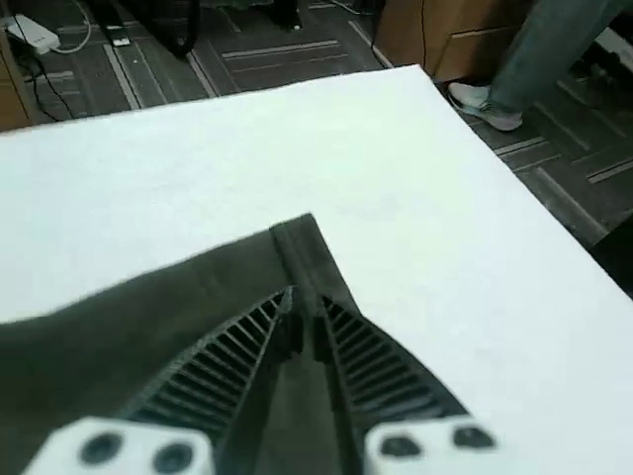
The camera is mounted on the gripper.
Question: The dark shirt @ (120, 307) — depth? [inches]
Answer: Maybe 8.7 inches.

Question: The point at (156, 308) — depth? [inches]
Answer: Maybe 8.7 inches.

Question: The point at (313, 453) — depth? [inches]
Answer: Maybe 7.6 inches.

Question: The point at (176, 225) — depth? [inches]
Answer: Maybe 10.1 inches.

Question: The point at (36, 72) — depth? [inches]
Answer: Maybe 53.1 inches.

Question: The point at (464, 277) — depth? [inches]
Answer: Maybe 10.5 inches.

